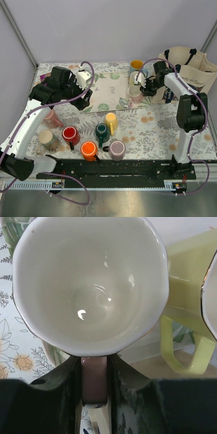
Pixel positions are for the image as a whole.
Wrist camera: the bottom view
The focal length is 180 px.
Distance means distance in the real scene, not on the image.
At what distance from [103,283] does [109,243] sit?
0.03 meters

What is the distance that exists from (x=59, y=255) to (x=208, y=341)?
121 millimetres

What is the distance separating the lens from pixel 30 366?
0.711ft

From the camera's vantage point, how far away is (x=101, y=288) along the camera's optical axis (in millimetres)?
130

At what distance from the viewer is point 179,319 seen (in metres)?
0.15

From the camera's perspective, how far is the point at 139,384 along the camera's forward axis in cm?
7.1

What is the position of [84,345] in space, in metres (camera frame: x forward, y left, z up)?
(0.104, 0.014, -0.012)

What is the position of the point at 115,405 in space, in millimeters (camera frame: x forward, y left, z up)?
(88, -3, -40)

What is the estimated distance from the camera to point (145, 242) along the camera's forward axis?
0.341ft

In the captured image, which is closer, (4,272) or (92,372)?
(92,372)

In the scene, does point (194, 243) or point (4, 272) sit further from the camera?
point (4, 272)

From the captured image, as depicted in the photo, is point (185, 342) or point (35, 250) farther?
point (185, 342)

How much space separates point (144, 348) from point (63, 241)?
0.17m

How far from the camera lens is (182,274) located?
4.98 inches

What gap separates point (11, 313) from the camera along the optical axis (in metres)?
0.20

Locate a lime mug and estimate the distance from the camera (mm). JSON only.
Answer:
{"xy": [193, 303], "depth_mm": 116}

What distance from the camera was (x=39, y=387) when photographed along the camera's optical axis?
0.06 metres

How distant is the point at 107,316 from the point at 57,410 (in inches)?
3.17

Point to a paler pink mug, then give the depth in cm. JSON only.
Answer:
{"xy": [90, 285], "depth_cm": 12.9}
